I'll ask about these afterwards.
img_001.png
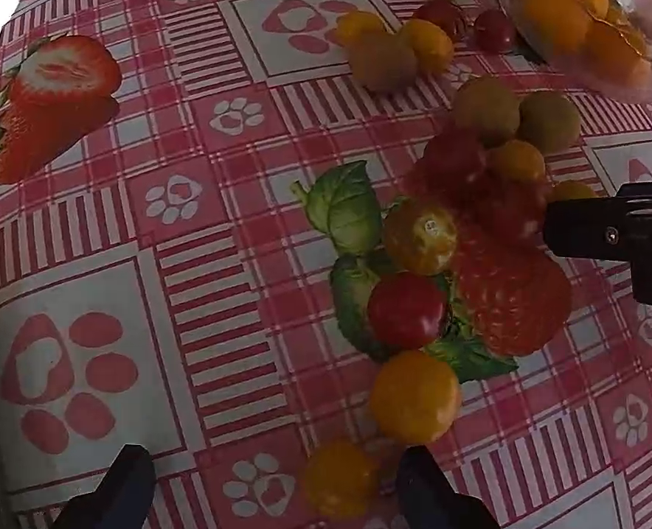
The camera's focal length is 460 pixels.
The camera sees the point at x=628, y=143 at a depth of 7.2 inches.
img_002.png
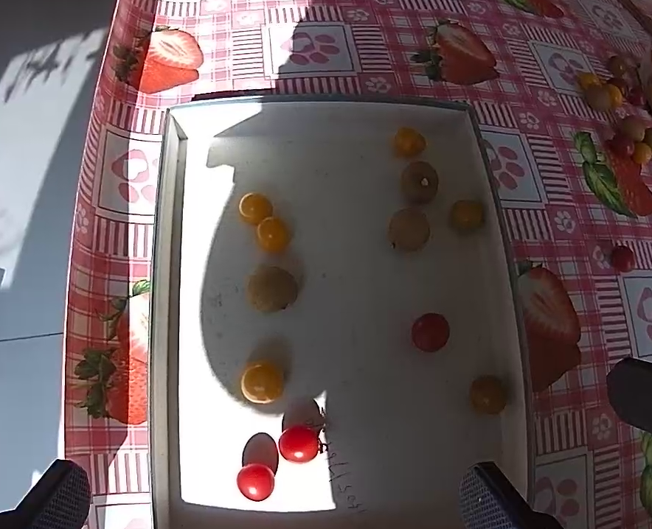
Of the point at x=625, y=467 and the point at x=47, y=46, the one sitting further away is the point at x=47, y=46.
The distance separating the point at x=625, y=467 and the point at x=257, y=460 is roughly 10.2 inches.
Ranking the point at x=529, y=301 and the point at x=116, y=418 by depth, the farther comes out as the point at x=529, y=301.
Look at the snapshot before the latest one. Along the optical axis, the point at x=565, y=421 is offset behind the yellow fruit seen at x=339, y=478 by 1.0 inches.
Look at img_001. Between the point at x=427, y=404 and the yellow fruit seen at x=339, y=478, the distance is 1.1 inches.
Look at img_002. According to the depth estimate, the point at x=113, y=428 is 9.0 inches from the camera.
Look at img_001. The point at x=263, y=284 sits 5.3 inches from the camera.
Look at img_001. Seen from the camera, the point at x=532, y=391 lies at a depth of 5.2 inches.
